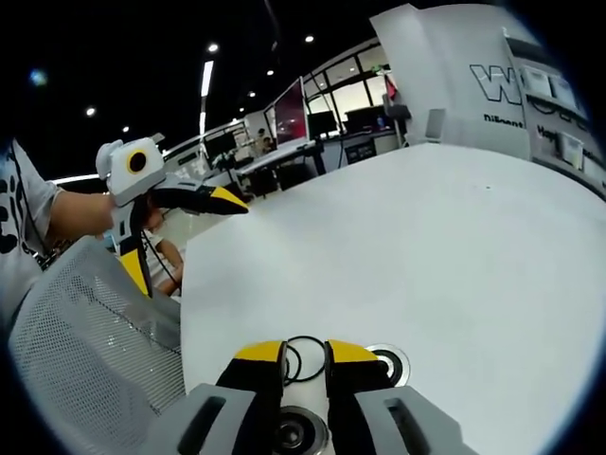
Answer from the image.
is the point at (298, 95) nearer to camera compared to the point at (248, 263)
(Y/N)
N
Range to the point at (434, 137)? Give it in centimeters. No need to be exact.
156
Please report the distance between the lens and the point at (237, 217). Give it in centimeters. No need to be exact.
50
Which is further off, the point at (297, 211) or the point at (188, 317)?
point at (297, 211)
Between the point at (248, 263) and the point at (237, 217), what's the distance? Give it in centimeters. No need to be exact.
25
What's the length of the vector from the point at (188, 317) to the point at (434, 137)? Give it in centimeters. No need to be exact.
231
